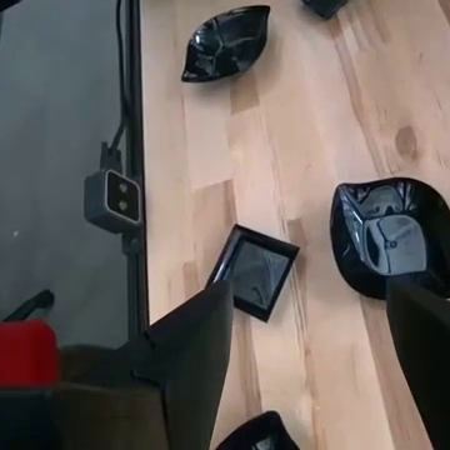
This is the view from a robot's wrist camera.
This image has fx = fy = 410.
1. How far must you still advance to be level with the wavy plate at column 395, row 238? Tell me briefly.
About 169 millimetres.
2. How far left or right of the fingertips is the wavy plate at column 395, row 238? Answer in a sentence.
That's 72 millimetres right.
